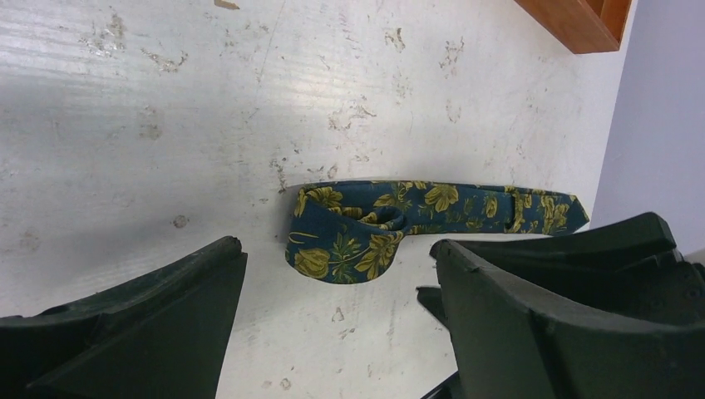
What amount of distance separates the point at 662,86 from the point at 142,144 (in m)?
0.81

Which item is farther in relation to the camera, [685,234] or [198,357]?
[685,234]

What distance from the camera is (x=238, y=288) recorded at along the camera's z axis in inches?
5.57

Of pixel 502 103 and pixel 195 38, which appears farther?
pixel 502 103

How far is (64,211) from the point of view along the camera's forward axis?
0.15 meters

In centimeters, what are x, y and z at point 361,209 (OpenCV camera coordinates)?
(0.7, 0.3, 24.5)

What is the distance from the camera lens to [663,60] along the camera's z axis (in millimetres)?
620

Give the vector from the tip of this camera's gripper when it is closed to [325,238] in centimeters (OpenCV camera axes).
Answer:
(-0.9, 0.2, 5.1)

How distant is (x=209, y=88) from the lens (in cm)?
17.9

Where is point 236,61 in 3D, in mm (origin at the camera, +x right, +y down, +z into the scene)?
(-59, -73, 184)

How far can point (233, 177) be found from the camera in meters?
0.20

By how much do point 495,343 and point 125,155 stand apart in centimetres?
16.5

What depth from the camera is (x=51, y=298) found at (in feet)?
0.51

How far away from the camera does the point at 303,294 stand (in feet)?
0.81

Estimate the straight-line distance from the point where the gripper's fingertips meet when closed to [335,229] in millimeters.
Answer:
50

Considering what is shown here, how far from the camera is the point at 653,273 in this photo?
0.599ft

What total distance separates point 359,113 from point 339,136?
23 millimetres

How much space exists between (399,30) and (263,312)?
8.44 inches

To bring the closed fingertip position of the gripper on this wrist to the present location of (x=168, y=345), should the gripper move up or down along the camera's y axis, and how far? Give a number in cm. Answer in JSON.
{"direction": "down", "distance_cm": 1.8}

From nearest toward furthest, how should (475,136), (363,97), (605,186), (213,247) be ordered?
(213,247) < (363,97) < (475,136) < (605,186)

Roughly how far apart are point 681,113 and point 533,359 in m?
0.78

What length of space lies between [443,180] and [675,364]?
294 millimetres

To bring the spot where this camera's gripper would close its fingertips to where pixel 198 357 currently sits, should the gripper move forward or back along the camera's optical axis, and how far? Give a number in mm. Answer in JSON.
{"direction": "back", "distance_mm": 44}

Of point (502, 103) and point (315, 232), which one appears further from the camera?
point (502, 103)

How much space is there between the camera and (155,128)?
166 mm

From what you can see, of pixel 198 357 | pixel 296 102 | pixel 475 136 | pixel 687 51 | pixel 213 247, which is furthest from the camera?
pixel 687 51

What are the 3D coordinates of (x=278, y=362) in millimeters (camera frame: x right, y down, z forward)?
(-50, 109, 247)
